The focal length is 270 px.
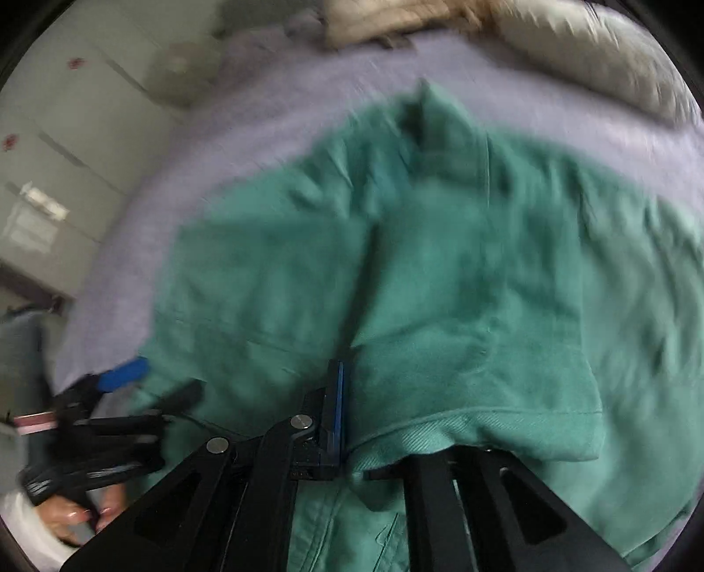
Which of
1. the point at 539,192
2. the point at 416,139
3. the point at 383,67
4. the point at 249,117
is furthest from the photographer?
the point at 249,117

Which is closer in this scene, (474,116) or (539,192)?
(539,192)

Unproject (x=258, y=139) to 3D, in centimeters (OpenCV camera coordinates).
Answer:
(-13.5, -24.0, 33.9)

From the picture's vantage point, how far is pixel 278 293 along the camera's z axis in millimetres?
196

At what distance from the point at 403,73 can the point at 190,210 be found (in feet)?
1.169

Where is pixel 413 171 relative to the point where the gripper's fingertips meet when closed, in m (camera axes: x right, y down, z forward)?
(0.047, -0.133, 0.056)

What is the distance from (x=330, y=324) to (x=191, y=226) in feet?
0.867

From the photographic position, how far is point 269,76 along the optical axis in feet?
1.583

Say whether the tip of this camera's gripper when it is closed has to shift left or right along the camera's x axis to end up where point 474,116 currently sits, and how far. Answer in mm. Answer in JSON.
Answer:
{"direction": "right", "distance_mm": 115}

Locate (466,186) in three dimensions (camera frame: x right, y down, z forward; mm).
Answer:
(77, -75, 157)

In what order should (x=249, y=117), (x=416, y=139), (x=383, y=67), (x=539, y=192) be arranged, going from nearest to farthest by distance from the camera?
(x=539, y=192), (x=416, y=139), (x=383, y=67), (x=249, y=117)

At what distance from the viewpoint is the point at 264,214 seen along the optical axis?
0.781 feet

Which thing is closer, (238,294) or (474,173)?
(474,173)

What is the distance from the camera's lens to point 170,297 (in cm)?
27.0

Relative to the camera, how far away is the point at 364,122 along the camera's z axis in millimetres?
208

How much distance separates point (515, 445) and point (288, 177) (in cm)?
26.3

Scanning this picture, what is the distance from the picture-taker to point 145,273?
33.2cm

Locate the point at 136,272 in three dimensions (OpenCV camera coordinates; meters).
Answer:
(-0.356, -0.049, 0.354)

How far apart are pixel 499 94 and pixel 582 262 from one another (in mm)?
214

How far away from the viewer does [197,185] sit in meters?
0.362

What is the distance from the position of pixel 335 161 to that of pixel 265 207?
0.260 ft

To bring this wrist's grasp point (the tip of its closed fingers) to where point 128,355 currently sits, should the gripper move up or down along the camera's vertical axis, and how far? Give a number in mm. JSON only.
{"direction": "down", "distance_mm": 40}

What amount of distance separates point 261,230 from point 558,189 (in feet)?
0.788

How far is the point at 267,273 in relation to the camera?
8.27 inches

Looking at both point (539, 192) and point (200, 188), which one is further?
point (200, 188)

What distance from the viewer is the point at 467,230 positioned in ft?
0.482

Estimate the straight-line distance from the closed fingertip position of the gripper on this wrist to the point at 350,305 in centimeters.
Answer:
5.2
